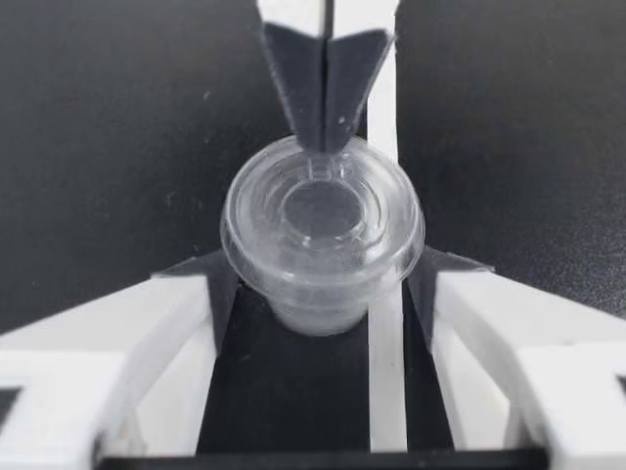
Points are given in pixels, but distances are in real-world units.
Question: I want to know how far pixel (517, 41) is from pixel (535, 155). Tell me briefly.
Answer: Around 4.1 centimeters.

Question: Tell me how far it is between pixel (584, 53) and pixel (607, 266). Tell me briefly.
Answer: I'd say 7.0 centimeters.

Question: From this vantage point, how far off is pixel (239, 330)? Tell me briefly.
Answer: That's 15.6 centimeters.

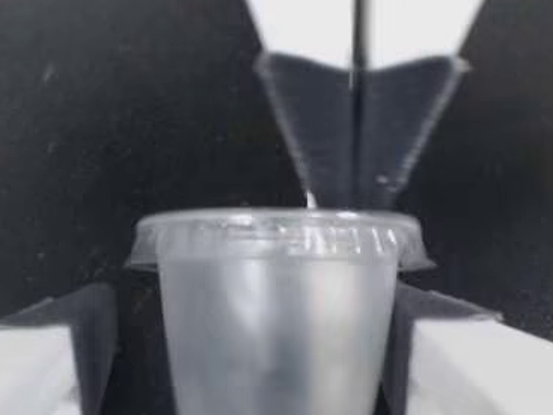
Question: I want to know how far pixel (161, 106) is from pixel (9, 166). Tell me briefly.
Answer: Around 2.9 centimeters.

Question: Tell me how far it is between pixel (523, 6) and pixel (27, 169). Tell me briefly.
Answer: I'd say 9.7 centimeters.

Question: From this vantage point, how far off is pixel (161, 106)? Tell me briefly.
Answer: That's 17.5 centimeters.

